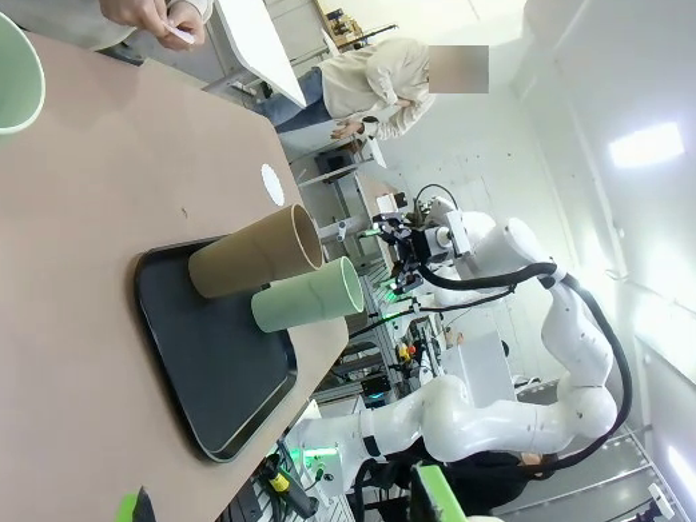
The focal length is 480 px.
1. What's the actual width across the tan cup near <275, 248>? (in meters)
about 0.07 m
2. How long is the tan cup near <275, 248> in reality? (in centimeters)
about 17 cm
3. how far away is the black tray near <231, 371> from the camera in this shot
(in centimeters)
about 64 cm
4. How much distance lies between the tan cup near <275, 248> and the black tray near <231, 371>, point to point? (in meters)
about 0.19 m
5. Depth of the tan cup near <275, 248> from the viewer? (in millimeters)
about 552 mm
